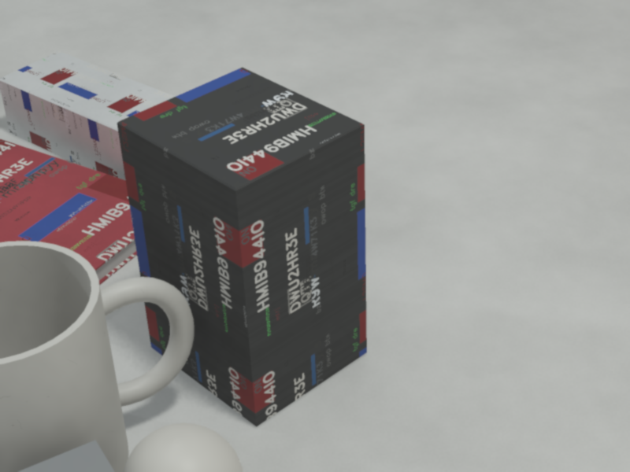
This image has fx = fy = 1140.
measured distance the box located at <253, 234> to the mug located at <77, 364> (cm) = 8
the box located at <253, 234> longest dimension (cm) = 15
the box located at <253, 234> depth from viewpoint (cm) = 44
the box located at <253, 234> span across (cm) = 10
